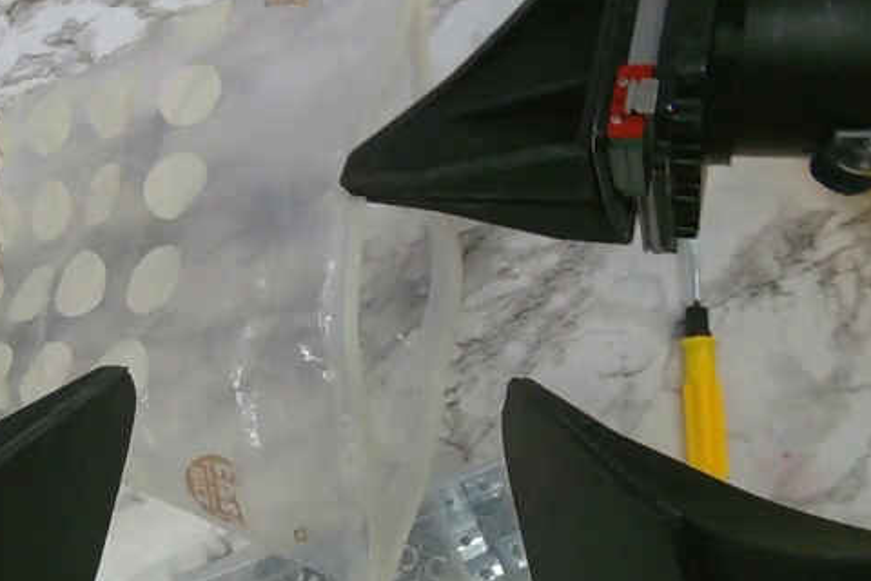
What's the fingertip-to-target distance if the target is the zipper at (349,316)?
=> 3 in
